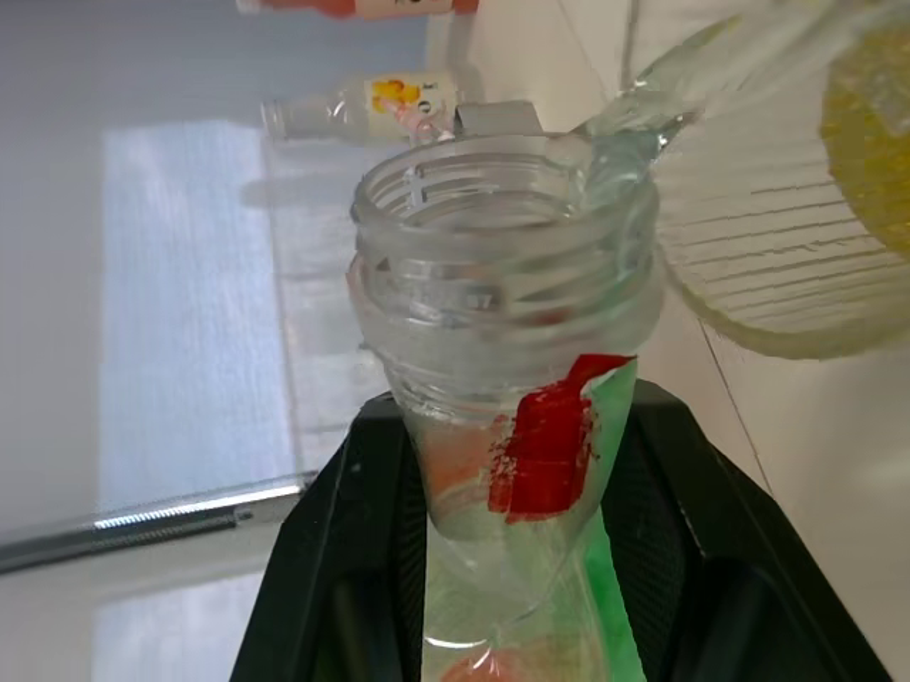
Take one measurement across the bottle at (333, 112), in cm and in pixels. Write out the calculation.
Real size ≈ 17.7 cm
Edges: (263, 119), (458, 101)
Apparent size = sqrt((458 - 263)^2 + (119 - 101)^2) = 196 px
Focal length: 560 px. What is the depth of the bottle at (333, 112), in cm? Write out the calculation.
Distance from the camera = focal length * real size / apparent size = 560 * 17.7 / 196 = 50.6 cm
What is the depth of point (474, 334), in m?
0.06
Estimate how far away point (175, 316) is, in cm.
79.1
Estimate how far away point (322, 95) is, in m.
0.51
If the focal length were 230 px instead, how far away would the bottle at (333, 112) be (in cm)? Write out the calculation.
Distance from the camera = focal length * real size / apparent size = 230 * 17.7 / 196 = 20.8 cm
